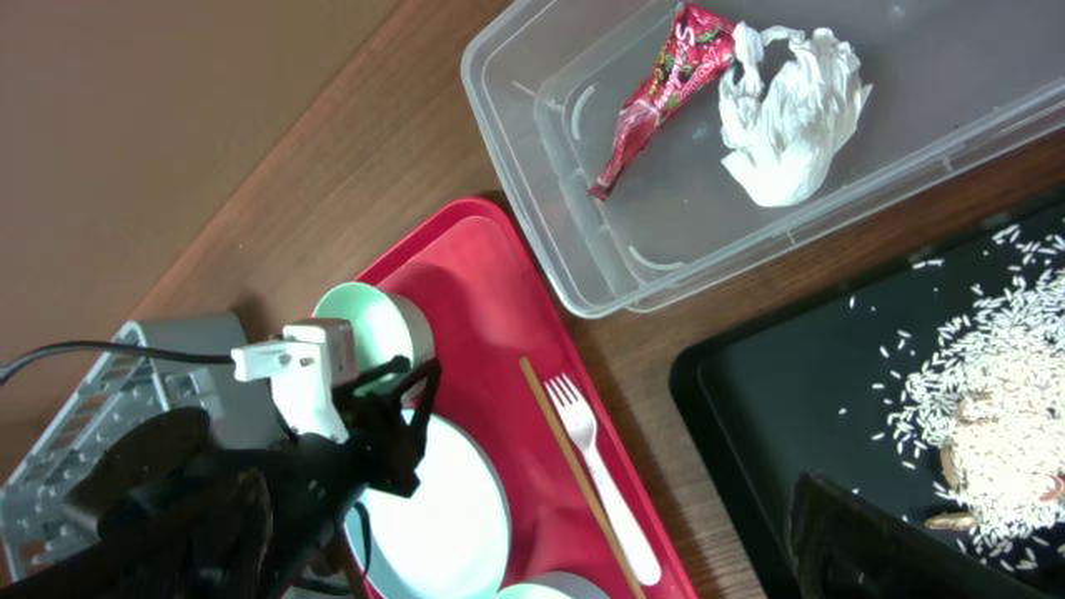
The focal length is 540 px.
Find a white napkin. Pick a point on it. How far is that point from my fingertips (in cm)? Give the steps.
Where the fingertips would meet: pixel (526, 496), depth ≈ 9.5 cm
White napkin: pixel (786, 132), depth ≈ 29.8 cm
Ahead = object depth − fingertip depth = 29.8 − 9.5 = 20.3 cm
Right of the fingertips ≈ 14.4 cm
Down from the fingertips ≈ -12.7 cm
Total distance = √(ahead² + right² + down²) = √(20.3² + 14.4² + (-12.7)²) = 27.9 cm
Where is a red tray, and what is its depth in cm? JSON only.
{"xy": [460, 267], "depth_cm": 45.5}
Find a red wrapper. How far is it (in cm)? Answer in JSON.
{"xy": [693, 60], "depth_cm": 34.2}
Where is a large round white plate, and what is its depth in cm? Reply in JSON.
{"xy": [441, 531], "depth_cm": 46.9}
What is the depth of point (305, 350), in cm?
32.7
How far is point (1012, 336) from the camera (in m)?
0.281
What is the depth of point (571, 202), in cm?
38.3
